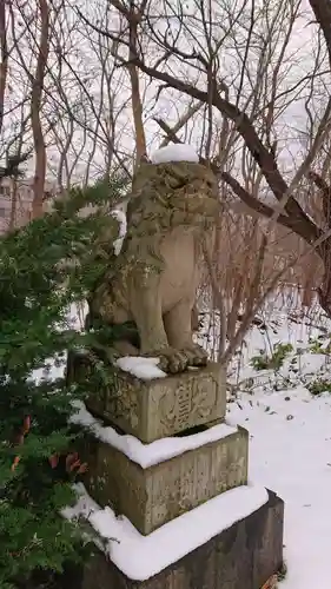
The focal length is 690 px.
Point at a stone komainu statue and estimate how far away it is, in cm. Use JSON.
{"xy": [161, 263], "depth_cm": 250.5}
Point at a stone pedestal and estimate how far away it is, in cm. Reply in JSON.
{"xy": [166, 478], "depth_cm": 249.2}
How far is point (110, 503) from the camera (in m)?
2.597
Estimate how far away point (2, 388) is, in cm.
234.9
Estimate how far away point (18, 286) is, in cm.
222.1
